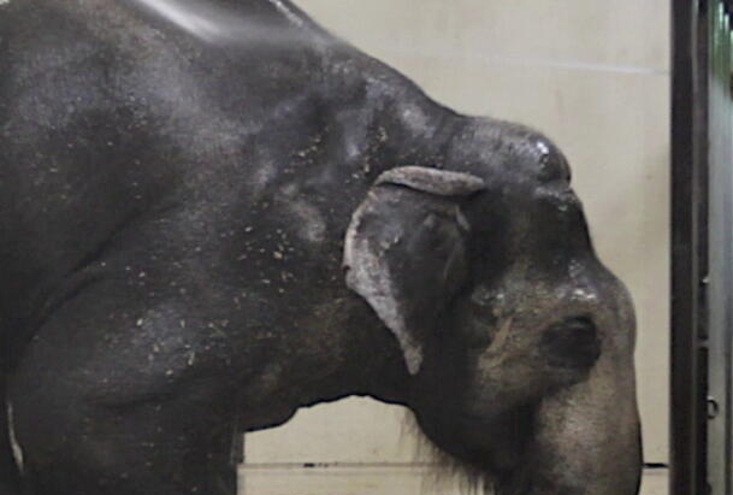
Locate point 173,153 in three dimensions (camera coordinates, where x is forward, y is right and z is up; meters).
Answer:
(4.81, -0.50, 0.24)

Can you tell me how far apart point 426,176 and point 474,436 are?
69 centimetres

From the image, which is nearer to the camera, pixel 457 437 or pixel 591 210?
pixel 457 437

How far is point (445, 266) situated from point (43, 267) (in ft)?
3.42

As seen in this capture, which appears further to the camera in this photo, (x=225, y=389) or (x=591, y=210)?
(x=591, y=210)

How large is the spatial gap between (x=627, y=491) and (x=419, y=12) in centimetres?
191

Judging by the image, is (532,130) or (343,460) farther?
(343,460)

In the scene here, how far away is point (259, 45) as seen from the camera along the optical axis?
507cm

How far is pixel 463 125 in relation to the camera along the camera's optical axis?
5.00 m

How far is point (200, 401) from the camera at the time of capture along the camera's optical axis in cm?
469

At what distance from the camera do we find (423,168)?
4.86m

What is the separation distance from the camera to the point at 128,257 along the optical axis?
4.75 m

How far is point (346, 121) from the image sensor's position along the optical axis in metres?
4.92

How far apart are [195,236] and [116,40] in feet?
1.97

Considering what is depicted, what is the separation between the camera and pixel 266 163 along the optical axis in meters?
4.81

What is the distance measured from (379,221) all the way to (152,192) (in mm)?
592

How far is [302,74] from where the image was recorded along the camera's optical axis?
502cm

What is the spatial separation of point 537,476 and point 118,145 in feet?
4.49

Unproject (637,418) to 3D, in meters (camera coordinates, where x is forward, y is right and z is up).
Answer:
(4.78, 0.70, -0.44)

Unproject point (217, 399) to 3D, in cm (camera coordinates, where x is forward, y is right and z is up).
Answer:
(471, -38, -38)

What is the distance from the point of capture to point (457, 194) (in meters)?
4.83
